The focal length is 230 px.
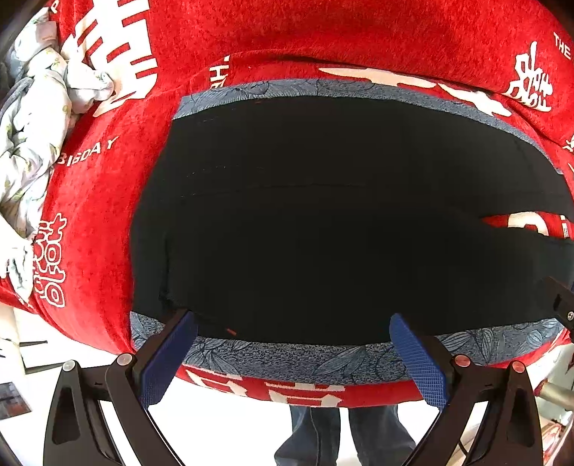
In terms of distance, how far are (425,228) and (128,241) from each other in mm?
342

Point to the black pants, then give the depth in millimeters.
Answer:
(327, 232), 194 millimeters

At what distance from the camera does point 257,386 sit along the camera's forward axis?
207mm

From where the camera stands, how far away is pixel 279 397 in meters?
0.208

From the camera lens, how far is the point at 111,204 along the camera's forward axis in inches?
10.35

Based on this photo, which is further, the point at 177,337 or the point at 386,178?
the point at 386,178

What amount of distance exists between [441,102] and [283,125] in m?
0.226

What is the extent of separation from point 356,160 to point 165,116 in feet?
1.042

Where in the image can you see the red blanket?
[327,37]

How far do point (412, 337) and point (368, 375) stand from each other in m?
0.131

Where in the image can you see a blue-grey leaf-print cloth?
(290, 358)

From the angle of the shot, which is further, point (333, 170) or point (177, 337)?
point (333, 170)

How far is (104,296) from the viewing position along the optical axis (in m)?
0.235

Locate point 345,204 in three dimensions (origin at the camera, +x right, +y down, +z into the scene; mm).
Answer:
(51, -26, 199)

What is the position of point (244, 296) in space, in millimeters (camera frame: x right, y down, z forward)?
(-36, 54, 190)

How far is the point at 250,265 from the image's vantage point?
7.63 inches

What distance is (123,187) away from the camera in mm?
271

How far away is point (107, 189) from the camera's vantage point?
269mm

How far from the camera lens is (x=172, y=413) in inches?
25.73

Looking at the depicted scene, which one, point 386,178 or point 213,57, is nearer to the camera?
point 386,178
